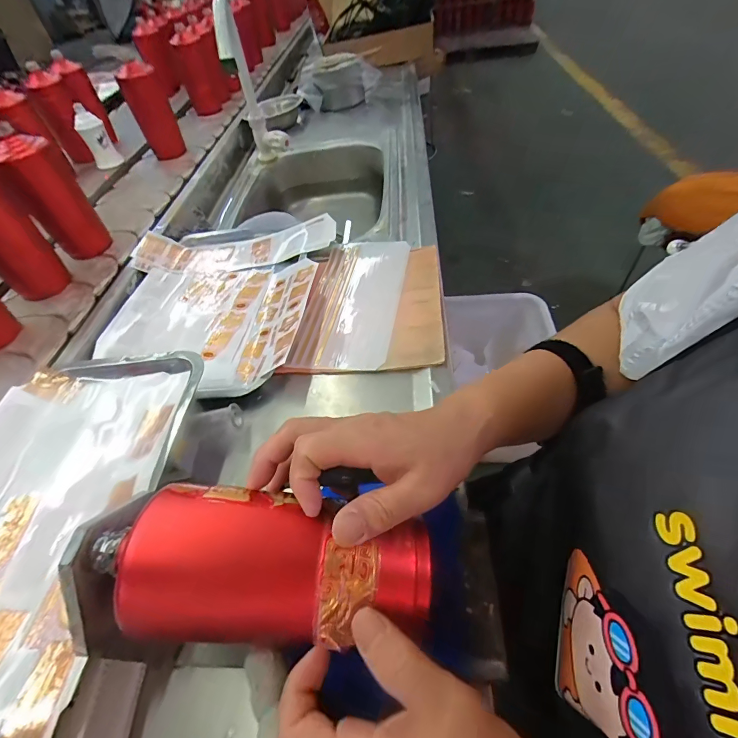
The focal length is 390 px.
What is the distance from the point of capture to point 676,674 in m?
0.181

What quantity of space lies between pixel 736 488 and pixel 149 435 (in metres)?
0.419

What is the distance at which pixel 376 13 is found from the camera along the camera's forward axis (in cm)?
114.7

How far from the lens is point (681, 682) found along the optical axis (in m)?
0.178

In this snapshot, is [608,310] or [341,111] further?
[341,111]

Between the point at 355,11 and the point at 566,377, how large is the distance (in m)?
1.403

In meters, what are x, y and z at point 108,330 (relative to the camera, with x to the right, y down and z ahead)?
(-0.355, -0.053, 0.526)

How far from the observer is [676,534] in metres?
0.193

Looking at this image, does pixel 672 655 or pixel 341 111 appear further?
pixel 341 111

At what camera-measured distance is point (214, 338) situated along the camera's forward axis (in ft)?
1.679

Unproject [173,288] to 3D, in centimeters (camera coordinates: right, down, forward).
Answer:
(-30.0, -12.3, 59.2)

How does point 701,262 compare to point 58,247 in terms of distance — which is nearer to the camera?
point 701,262

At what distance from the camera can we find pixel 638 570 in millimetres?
206

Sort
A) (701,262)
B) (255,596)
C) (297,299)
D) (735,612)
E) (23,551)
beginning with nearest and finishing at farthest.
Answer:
(735,612) < (255,596) < (701,262) < (23,551) < (297,299)

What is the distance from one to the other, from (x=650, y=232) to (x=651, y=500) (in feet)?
4.000

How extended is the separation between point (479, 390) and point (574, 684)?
191mm

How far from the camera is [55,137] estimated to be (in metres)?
0.869

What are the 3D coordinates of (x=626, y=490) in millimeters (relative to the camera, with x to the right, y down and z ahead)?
(146, 69, 219)

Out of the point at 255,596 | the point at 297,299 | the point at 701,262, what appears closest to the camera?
the point at 255,596

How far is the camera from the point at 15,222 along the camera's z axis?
537 mm

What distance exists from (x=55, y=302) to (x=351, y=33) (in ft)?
4.127

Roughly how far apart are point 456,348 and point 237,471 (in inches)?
36.61

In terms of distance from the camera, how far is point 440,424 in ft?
0.789
